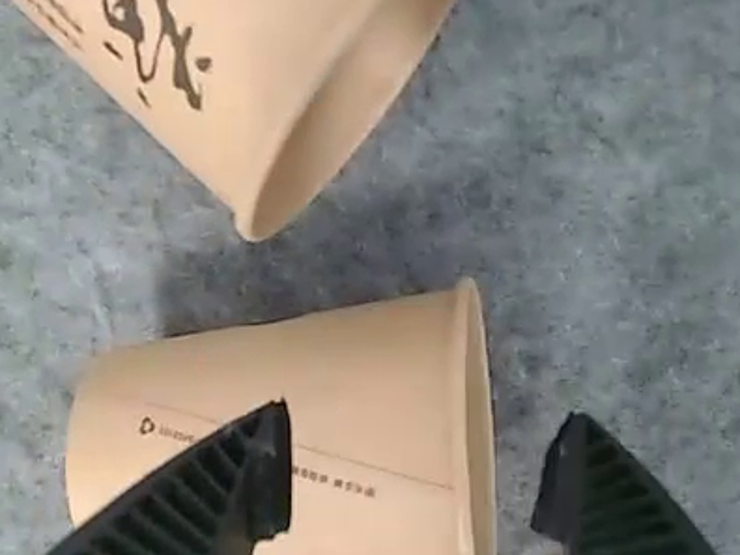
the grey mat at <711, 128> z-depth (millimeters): 211
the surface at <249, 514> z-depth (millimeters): 114
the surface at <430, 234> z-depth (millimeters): 218
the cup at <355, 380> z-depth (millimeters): 162
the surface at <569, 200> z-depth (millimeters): 215
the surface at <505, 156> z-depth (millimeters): 214
